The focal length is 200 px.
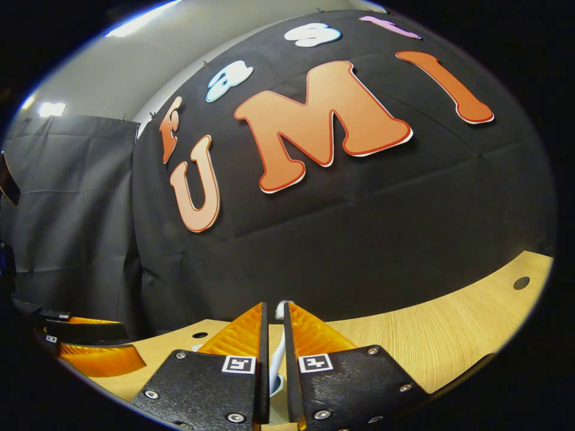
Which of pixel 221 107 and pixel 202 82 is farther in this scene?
pixel 202 82

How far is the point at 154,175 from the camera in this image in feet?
2.296

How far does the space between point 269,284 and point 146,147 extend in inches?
37.35

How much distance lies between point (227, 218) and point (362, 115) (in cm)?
42.7

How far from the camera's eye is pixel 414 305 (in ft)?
1.041

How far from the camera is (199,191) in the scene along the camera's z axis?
55.0 cm

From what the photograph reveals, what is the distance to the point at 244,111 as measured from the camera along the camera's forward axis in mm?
433

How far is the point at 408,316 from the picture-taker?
287 millimetres

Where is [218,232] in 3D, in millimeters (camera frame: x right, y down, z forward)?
(-193, 54, 516)

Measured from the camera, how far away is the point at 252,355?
0.232 feet

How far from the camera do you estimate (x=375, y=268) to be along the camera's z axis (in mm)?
333

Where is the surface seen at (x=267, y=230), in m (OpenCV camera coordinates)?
(-0.045, 0.039, 0.437)

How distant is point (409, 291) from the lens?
0.987 feet

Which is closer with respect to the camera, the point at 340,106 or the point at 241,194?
the point at 340,106

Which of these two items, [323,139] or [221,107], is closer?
[323,139]

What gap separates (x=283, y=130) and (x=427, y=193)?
0.326 metres

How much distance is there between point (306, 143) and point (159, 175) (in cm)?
67.9
